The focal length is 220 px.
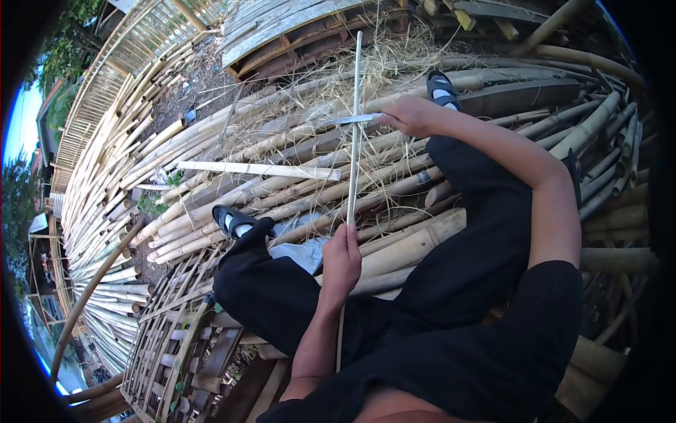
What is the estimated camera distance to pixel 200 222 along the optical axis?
900 millimetres

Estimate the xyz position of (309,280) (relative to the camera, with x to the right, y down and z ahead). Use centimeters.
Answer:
(-5.6, 17.7, 46.9)

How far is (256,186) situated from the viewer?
766 millimetres

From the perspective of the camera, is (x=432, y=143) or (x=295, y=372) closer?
(x=295, y=372)

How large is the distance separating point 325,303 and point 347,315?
0.567 feet

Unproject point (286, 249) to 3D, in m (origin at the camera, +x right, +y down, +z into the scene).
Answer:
(-0.169, 0.167, 0.743)

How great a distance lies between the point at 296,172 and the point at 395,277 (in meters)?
0.46

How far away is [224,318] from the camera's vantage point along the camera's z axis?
55.4cm

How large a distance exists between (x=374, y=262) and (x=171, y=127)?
163.8 cm

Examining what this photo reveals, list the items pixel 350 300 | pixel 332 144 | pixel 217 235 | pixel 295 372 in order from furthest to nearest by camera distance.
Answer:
pixel 217 235 → pixel 332 144 → pixel 350 300 → pixel 295 372

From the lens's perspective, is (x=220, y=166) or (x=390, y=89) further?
(x=220, y=166)

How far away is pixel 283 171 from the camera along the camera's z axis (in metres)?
0.73

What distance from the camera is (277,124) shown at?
87.2cm

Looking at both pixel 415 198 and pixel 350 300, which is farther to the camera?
pixel 415 198

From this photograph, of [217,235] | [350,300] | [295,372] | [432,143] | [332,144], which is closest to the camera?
[295,372]

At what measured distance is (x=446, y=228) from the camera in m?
0.49

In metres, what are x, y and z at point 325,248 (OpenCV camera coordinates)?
(-0.014, 0.077, 0.357)

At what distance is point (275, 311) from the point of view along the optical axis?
1.289 feet

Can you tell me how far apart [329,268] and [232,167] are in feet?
2.34

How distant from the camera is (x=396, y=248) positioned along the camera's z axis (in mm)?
543

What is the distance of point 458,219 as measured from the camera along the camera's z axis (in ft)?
1.63

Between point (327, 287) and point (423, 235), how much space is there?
307 mm

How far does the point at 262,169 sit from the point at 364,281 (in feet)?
1.82
